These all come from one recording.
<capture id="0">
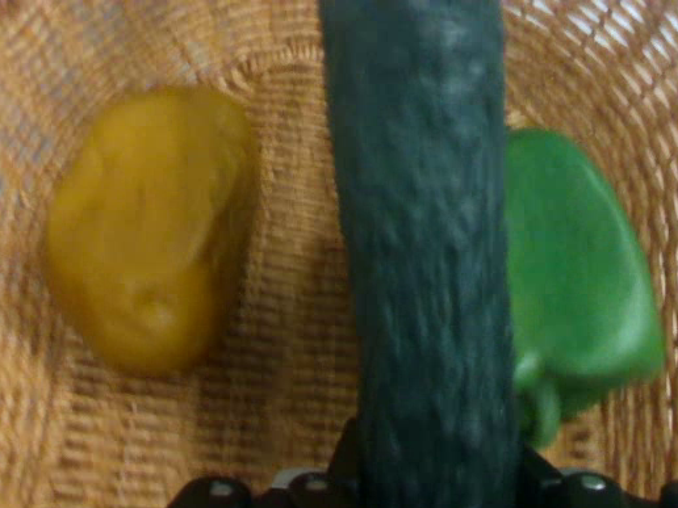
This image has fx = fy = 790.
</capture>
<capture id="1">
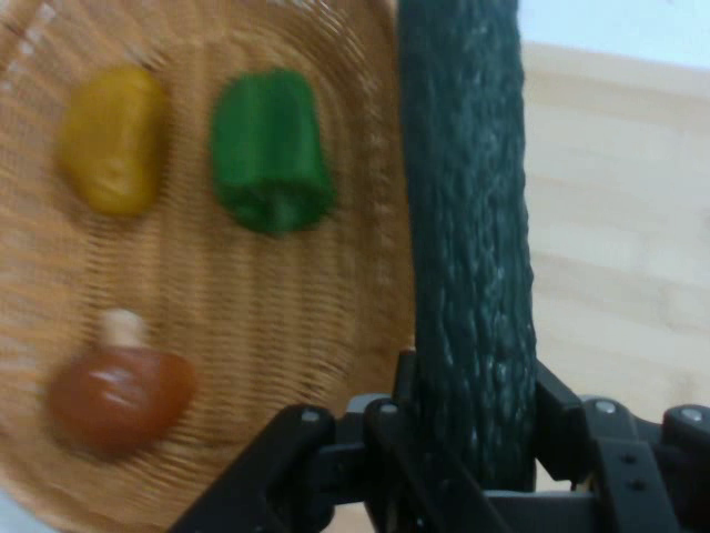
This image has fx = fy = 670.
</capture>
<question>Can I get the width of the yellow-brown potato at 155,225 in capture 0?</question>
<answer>6 centimetres</answer>
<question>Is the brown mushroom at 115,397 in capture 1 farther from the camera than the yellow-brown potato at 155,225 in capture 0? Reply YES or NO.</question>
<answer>YES</answer>
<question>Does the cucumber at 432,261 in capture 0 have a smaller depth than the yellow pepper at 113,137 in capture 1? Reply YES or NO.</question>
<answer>YES</answer>
